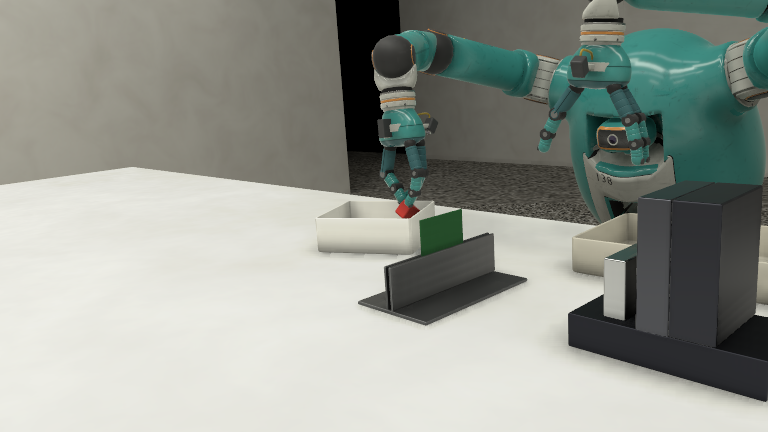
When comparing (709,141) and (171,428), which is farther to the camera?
(709,141)

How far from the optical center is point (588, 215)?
4.819 m

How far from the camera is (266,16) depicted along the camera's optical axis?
561.9cm

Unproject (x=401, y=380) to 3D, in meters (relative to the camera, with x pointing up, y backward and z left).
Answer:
(-0.154, -0.589, -0.016)

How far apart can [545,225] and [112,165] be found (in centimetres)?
442.2

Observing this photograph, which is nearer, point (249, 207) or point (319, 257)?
point (319, 257)

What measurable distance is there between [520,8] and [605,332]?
7417 mm

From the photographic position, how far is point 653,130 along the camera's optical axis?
1291 mm

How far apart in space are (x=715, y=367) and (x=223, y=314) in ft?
1.814

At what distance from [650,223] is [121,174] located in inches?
88.38

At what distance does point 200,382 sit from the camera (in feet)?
2.011

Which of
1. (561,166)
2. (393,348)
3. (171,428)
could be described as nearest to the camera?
(171,428)

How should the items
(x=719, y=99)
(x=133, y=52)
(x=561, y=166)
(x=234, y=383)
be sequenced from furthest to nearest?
(x=561, y=166)
(x=133, y=52)
(x=719, y=99)
(x=234, y=383)

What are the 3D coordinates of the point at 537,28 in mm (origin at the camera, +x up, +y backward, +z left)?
(2180, -7306, -1785)

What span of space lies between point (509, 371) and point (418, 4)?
8539 millimetres

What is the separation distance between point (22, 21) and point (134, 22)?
0.780m

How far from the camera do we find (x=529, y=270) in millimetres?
891

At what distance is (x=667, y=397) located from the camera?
1.726 feet

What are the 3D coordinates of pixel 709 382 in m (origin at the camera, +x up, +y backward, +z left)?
(-0.142, -0.538, -0.278)

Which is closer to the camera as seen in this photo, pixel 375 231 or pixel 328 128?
pixel 375 231

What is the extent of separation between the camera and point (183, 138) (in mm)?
5212

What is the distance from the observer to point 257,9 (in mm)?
5550

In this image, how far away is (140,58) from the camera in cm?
490.4
